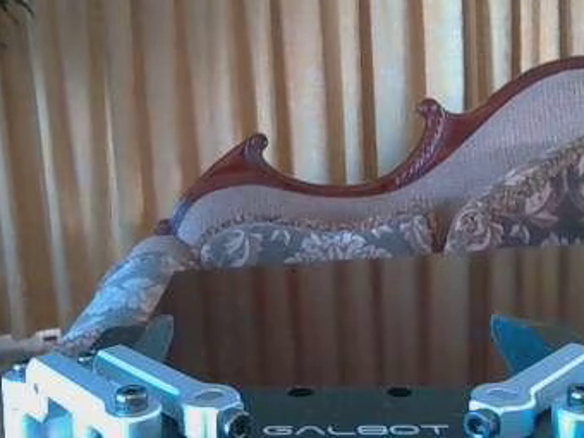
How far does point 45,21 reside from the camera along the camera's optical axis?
2.592 metres

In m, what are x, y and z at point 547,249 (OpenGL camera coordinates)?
(0.374, -0.045, -0.991)

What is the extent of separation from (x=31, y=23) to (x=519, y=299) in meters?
2.353

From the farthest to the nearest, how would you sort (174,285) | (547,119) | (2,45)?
1. (2,45)
2. (547,119)
3. (174,285)

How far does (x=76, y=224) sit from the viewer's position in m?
2.767

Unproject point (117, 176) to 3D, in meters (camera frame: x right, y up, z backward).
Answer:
(-0.703, 0.175, -2.738)

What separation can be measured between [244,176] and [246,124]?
1.857 ft

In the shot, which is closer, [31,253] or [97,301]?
[97,301]

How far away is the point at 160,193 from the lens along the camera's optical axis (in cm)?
275.8

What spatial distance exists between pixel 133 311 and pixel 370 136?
1.494 metres

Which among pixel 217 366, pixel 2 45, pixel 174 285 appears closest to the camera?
pixel 217 366

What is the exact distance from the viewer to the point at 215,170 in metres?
2.179

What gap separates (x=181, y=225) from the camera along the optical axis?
2169 mm

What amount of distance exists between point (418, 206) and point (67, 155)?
145.0 cm

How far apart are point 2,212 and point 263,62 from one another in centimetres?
120.1

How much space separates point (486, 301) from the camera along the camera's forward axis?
81.6cm

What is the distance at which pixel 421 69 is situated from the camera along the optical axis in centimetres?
266.2

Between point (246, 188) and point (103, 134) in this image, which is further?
point (103, 134)

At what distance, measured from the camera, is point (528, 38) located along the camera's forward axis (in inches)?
106.17

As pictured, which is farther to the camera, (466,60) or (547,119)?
(466,60)

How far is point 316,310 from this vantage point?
2.726ft

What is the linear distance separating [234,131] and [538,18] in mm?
1311

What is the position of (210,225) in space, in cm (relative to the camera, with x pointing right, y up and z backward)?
(-24.8, -1.9, -207.9)
